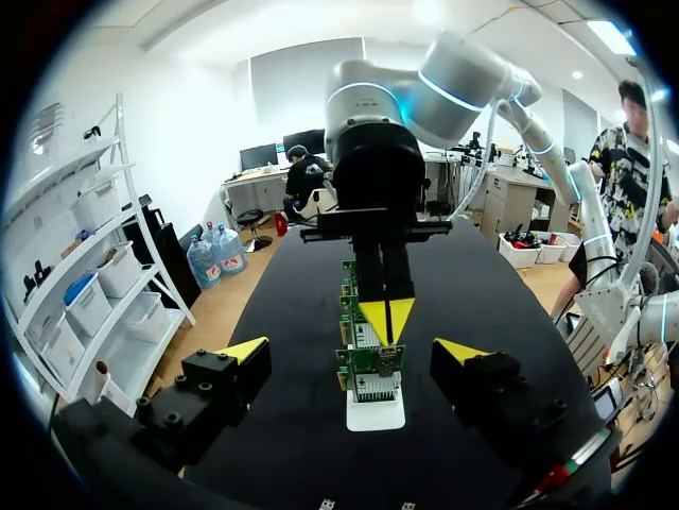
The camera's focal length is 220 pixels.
How far from the camera would you say the surface at x=416, y=437 is?
219 mm
Could you estimate how far the surface at x=297, y=210 is from the camera?
1939 mm
Compared with the surface at x=161, y=288, is the surface at x=190, y=375 farther from the camera? Reply YES or NO.
NO
